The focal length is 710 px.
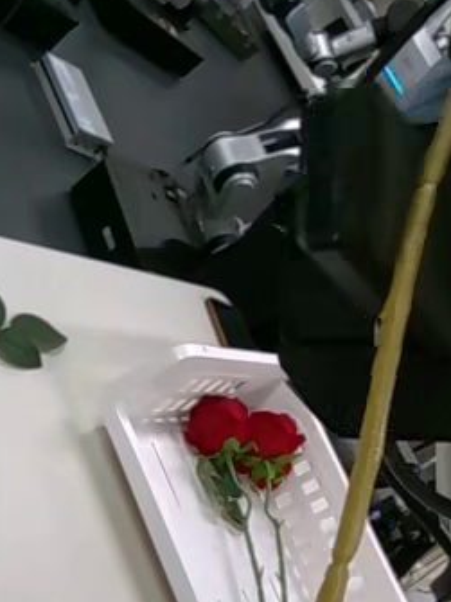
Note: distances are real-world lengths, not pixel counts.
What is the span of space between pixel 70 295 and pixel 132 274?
14.9cm

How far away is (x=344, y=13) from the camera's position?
627.4 centimetres

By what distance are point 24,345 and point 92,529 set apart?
18.7 centimetres

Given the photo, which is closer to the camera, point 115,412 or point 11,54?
point 115,412

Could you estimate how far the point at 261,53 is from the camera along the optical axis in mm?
6394

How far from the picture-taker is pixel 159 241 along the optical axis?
240.6 centimetres

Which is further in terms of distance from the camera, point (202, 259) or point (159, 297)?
point (202, 259)

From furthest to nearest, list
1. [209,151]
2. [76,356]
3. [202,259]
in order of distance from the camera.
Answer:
[202,259], [209,151], [76,356]

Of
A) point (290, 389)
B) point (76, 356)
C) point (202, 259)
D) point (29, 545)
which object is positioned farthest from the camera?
point (202, 259)

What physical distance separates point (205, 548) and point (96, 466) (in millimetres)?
147

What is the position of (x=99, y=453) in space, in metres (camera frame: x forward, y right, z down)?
(0.691, -0.123, 0.151)

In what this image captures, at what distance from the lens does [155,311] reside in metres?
0.93

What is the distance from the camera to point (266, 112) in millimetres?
5458

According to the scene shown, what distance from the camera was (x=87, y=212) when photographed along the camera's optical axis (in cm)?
242.5

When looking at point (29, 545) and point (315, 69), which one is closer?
point (29, 545)

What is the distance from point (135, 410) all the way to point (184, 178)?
277.2 cm

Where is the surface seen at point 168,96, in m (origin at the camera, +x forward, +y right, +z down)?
(3.869, -0.296, -1.069)

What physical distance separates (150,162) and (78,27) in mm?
754

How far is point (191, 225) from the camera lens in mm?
2639

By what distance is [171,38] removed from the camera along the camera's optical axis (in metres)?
3.88

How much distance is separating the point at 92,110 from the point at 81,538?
7.906 ft

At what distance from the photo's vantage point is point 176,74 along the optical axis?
416.4 centimetres

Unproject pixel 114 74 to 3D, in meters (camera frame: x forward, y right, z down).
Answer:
(3.428, -0.509, -1.040)
